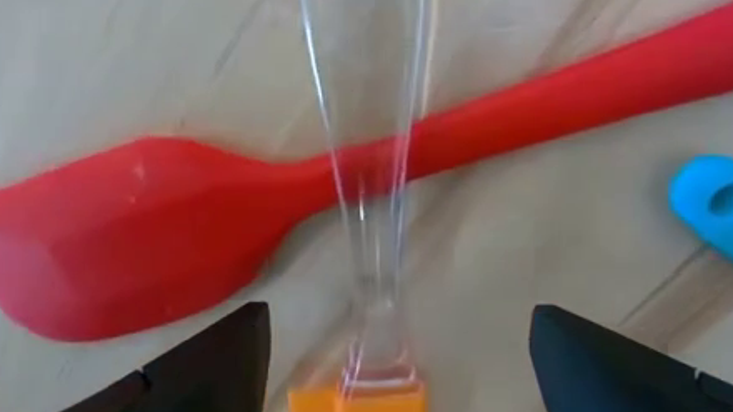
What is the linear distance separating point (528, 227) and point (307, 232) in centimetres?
4.6

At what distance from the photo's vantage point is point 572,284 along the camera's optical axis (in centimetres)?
11.8

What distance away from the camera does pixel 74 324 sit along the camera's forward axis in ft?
0.372

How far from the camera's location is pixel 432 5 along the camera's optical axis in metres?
0.094

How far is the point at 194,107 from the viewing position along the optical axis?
98 millimetres

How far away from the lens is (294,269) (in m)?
0.113

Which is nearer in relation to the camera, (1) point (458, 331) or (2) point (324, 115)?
(2) point (324, 115)

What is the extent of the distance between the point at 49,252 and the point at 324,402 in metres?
0.068

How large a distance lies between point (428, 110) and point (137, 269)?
6.6cm

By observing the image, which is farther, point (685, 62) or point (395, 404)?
point (395, 404)

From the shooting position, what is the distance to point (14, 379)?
0.393ft

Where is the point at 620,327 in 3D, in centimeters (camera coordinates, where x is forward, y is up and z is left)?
(12.4, -2.8, -5.8)

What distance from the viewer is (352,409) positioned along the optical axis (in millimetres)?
125

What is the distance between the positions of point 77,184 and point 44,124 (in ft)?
0.040

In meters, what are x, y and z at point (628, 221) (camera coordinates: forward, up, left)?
(0.112, -0.003, -0.054)

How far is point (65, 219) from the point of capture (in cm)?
10.4

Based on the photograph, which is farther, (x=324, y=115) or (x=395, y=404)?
(x=395, y=404)
